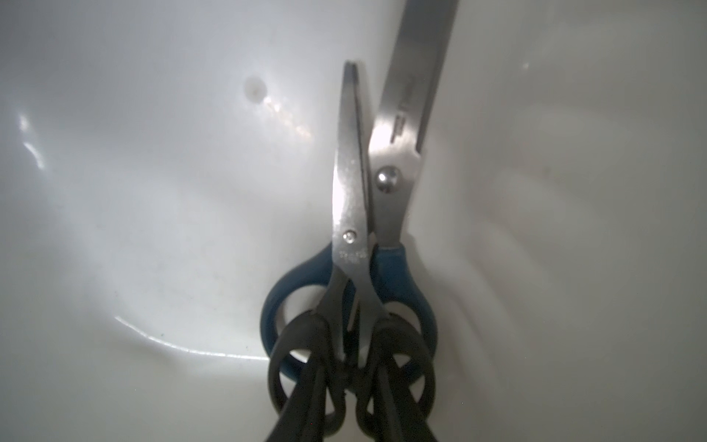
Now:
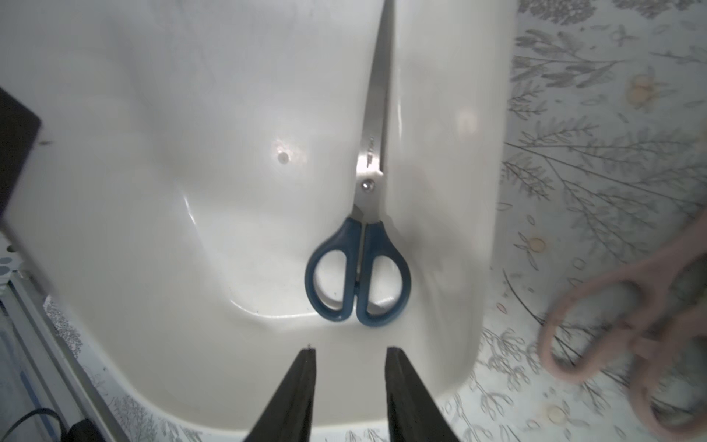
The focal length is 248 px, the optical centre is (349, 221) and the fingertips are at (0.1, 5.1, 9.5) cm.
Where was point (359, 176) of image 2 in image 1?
[373, 157]
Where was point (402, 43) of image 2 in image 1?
out of view
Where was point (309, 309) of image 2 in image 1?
[251, 353]
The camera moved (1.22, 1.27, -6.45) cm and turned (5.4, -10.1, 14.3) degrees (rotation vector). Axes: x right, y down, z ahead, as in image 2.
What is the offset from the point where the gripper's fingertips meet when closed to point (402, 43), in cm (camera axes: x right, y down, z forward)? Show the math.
In image 1: out of view, so can't triangulate
Depth ~ 12.2 cm
Right of the camera ~ 2.6 cm
Down from the camera ~ -8.1 cm
Offset = (right, down, depth) - fingertips = (2.6, -8.1, 12.2) - (0.1, 5.1, 9.5) = (2.5, -13.2, 2.7) cm
Between the fingers? no
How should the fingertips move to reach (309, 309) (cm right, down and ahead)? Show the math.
In image 1: (251, 353)
Lens distortion: small
Without the rotation = (251, 353) rotated by (-5.4, 10.1, -14.3) degrees = (332, 394)
Parallax in y = 394 - 309 = 85 px
Pixels from centre = 394 - 221 = 173 px
Depth = (focal length * move down - pixels from centre * move ahead) / parallax = (248 * 1.27 - 173 * (-6.45)) / 85 = (314.96 - (-1115.85)) / 85 = 1430.81 / 85 = 16.8 cm
Right of the camera ~ -2.7 cm
Down from the camera ~ 5.6 cm
Offset = (right, down, depth) - fingertips = (-2.7, 5.6, 16.8) - (0.1, 5.1, 9.5) = (-2.8, 0.5, 7.3) cm
Between the fingers? no
